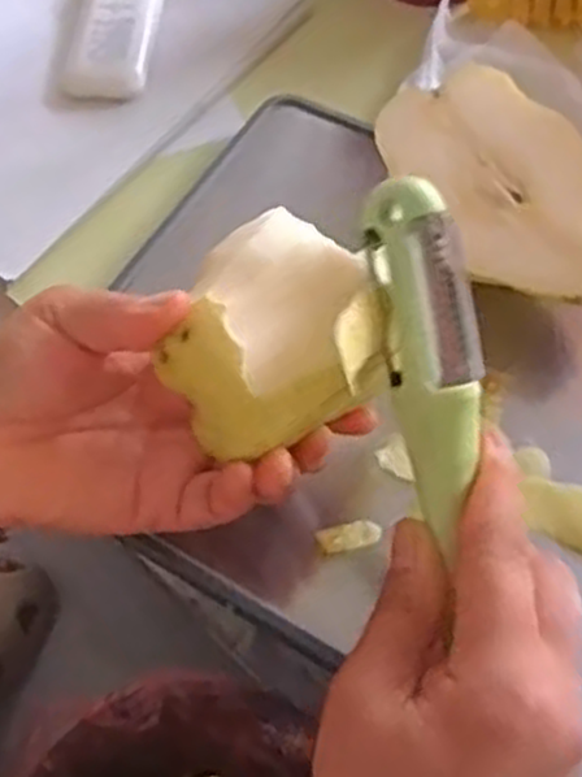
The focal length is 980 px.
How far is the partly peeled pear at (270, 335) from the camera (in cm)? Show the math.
Opposite edges: (159, 380), (364, 257)
Physical span ≈ 7.8 cm
Apparent span = √((364 − 159)² + (380 − 257)²) = 239 px
Depth = focal length × physical span ÷ apparent span = 980 × 7.8 ÷ 239 = 32.0 cm
